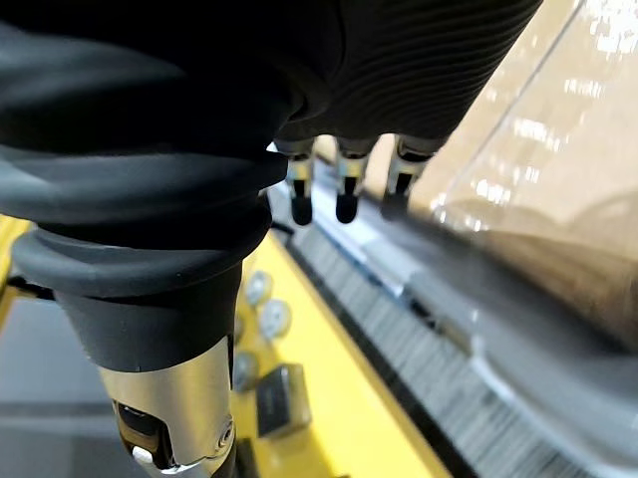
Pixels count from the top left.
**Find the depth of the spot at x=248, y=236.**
6.1 cm

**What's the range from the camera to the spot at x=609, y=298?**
8.1 cm

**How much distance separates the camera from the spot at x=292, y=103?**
5.7 cm

